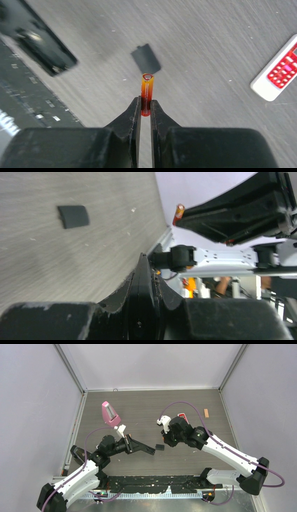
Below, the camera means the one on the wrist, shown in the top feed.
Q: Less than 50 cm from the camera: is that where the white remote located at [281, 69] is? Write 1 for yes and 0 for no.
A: 1
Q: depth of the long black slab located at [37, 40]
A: 14.8 cm
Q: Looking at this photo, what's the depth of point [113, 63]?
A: 30.7 cm
